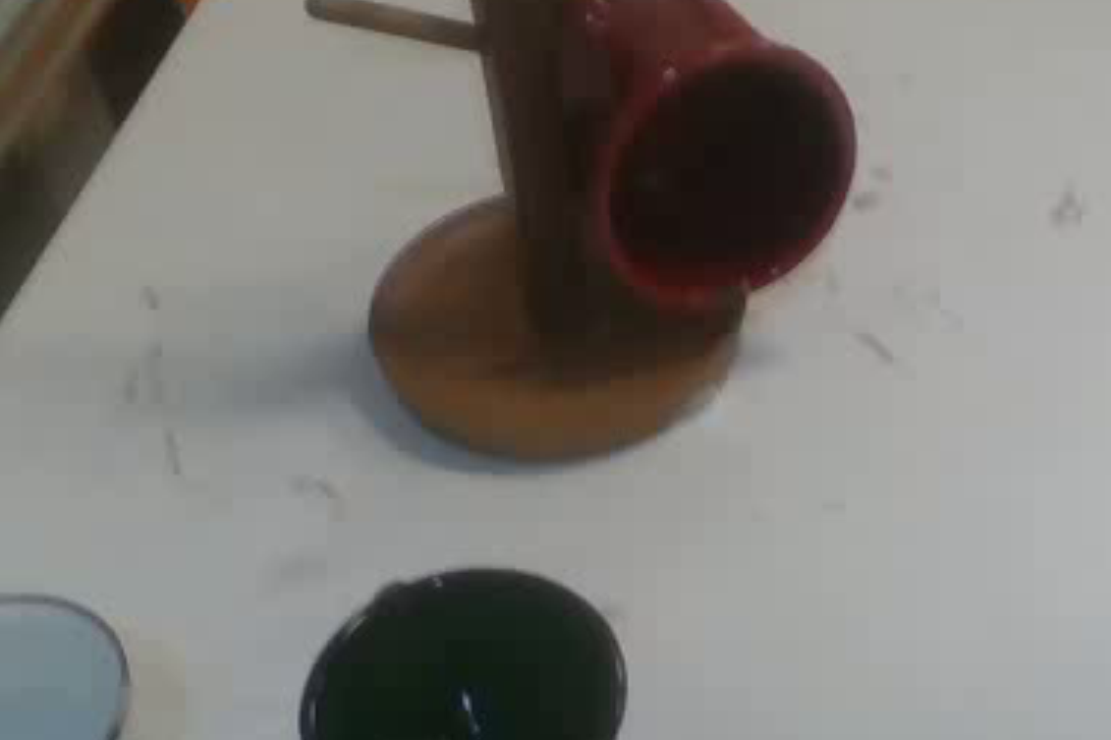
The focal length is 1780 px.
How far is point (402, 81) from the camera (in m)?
0.849
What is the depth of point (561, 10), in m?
0.612
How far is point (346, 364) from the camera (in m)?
0.714
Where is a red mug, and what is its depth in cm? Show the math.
Location: (708, 134)
Edge pixels: (572, 141), (852, 127)
Size in the image = √((852 - 572)² + (141 - 127)²) = 280 px
Actual size ≈ 9.9 cm
Distance = focal length × actual size / size in the image = 1780 × 9.9 / 280 = 62.9 cm
